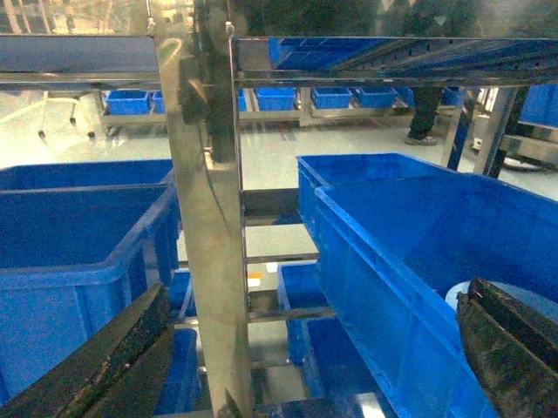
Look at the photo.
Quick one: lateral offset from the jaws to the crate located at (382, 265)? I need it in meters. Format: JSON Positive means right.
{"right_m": 0.095}

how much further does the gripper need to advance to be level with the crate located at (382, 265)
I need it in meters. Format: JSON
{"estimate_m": 0.224}

